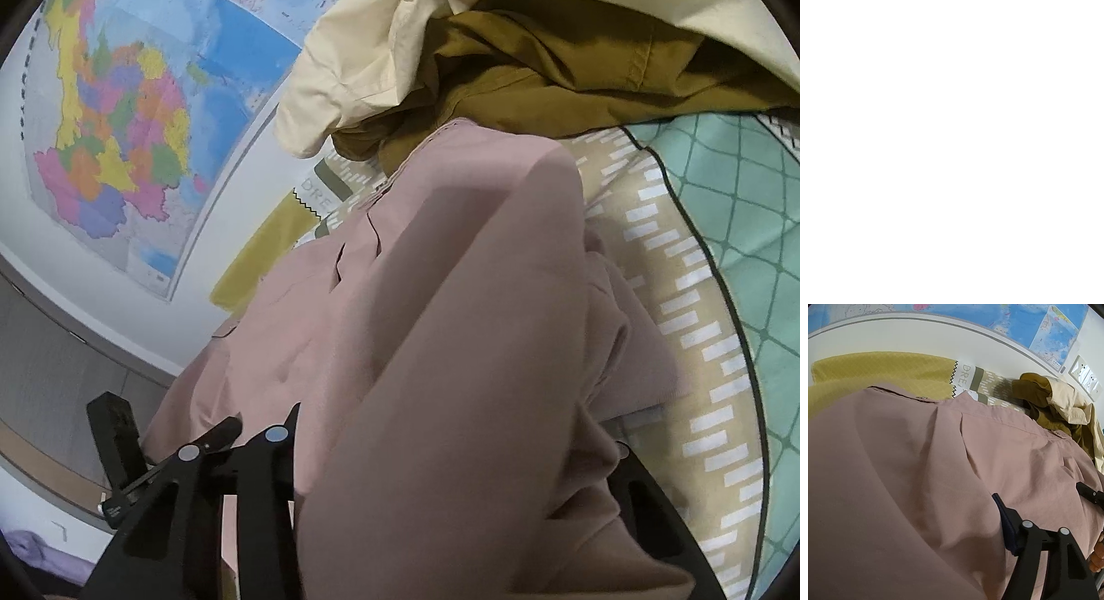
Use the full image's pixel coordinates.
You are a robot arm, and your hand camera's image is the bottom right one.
Prompt: The surface at column 954, row 559 vs the yellow pillow at column 880, row 368, which is nearer the lens? Tell me briefly.
Response: The surface at column 954, row 559.

Prompt: The surface at column 972, row 519 vs the surface at column 909, row 367, which is nearer the lens? Tell me briefly.
Response: The surface at column 972, row 519.

Prompt: The surface at column 1026, row 396 vs the surface at column 1038, row 383, which is nearer the lens? Tell me briefly.
Response: The surface at column 1038, row 383.

Prompt: Give me the range from the camera to the surface at column 966, row 343. Answer in a sentence.
Response: It's 25.3 cm away.

Prompt: Need depth of the surface at column 1060, row 414 from the camera. Answer in a sentence.
Response: It's roughly 23.5 cm from the lens.

